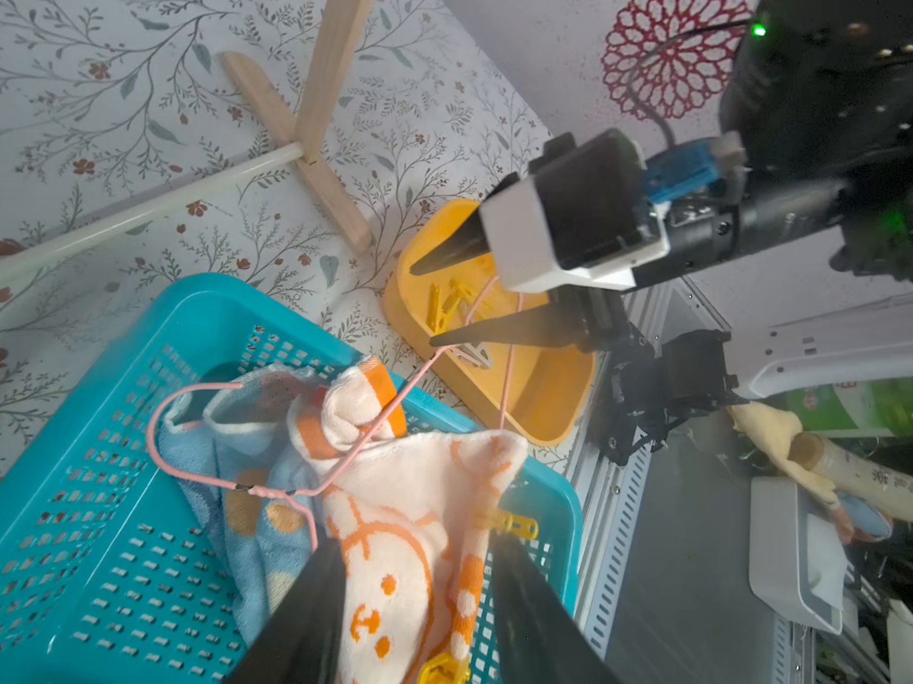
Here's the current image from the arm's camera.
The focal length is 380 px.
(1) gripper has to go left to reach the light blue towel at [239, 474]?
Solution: Yes.
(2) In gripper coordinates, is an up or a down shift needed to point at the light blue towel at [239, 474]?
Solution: Down.
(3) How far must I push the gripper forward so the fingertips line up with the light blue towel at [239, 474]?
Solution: 131 millimetres.
